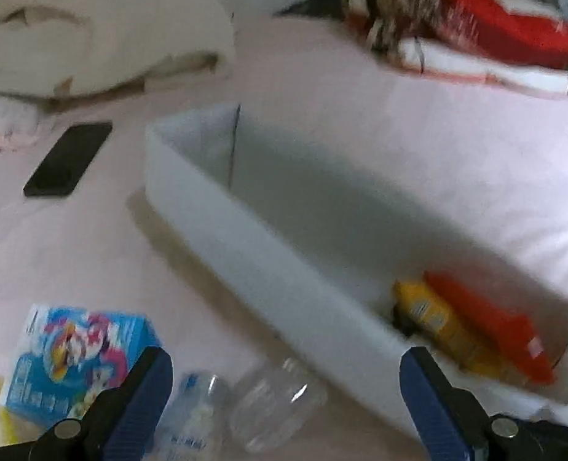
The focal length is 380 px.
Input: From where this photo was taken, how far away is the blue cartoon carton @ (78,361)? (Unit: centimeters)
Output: Roughly 20.2cm from the viewpoint.
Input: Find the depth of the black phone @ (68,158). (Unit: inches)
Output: 17.7in from the camera.
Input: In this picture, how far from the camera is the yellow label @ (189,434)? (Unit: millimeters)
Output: Its depth is about 201mm.
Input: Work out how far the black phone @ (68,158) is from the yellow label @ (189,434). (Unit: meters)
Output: 0.409m
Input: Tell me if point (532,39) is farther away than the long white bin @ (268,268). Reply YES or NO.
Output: YES
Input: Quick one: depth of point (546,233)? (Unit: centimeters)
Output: The depth is 35.9cm.
